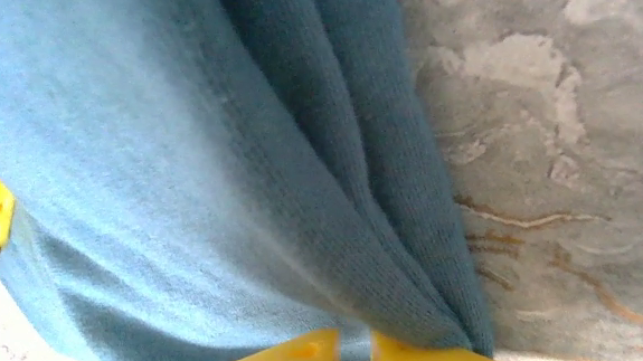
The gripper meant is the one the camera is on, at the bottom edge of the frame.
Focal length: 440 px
Q1. What's the straight-line gap from fingertip to the cloth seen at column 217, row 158, in cm?
A1. 5.0

